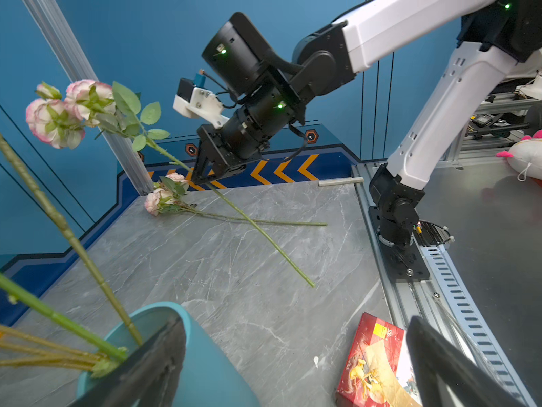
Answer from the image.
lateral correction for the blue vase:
left
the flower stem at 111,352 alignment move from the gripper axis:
129mm to the left, then 75mm down
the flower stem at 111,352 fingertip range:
154mm
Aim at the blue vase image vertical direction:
down
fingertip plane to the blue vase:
38mm
